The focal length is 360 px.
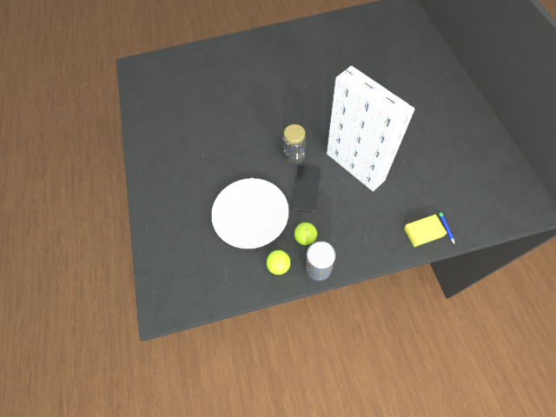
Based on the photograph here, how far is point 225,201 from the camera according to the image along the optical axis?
1050 mm

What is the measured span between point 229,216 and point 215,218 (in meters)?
0.043

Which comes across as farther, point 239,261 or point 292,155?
point 292,155

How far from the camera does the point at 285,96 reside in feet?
4.026

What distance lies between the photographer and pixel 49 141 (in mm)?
2375

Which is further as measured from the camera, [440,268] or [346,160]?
[440,268]

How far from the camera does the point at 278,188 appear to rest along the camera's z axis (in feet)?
3.443

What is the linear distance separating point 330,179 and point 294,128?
186 mm

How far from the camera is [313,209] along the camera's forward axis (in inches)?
40.51

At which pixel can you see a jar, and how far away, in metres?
(294, 143), 1.017 metres

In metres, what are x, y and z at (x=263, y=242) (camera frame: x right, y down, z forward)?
(-0.039, 0.093, 0.982)

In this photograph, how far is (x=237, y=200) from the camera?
3.477 ft

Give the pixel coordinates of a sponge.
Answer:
(424,230)

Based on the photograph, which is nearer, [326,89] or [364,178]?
[364,178]

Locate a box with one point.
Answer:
(366,127)

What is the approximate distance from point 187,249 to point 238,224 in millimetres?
157

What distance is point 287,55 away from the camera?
131.2 centimetres

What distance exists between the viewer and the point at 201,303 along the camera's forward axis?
93.8 centimetres

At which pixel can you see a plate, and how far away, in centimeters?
(249, 213), 103.9 centimeters

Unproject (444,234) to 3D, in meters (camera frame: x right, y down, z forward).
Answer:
(0.442, 0.070, 0.967)

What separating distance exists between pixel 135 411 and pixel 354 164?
149.9 cm
